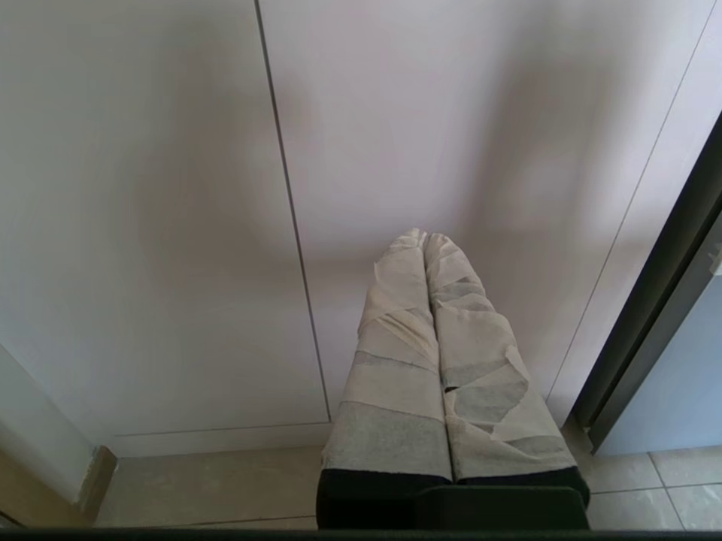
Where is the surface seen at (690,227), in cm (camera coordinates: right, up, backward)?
(46.7, 6.2, -68.9)

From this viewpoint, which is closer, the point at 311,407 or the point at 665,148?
the point at 665,148

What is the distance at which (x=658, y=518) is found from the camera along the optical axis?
976 millimetres

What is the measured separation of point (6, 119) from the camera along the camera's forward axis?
53.2cm

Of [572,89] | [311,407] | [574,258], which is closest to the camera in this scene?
[572,89]

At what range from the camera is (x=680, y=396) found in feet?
2.866

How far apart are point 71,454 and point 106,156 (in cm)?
64.7

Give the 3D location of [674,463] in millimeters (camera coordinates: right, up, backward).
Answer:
(678, -420, -1046)

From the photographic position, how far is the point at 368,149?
0.587 metres

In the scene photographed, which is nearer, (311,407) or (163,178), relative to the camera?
(163,178)

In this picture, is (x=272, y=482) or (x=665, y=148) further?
(x=272, y=482)

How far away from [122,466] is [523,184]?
0.999 m

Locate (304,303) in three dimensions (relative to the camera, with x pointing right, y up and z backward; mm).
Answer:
(-91, -50, -766)

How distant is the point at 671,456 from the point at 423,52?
104.0 cm

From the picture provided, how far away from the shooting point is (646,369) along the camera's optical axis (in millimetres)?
822

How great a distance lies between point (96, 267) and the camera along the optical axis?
68.1 centimetres

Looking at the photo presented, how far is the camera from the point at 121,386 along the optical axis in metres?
0.873

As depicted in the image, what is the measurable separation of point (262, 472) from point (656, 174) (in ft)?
3.019

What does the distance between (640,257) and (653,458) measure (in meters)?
0.580

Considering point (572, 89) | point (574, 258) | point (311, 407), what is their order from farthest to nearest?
point (311, 407) > point (574, 258) > point (572, 89)

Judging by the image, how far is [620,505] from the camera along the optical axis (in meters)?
0.999

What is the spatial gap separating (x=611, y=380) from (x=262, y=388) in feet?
2.168

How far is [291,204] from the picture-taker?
2.087 feet
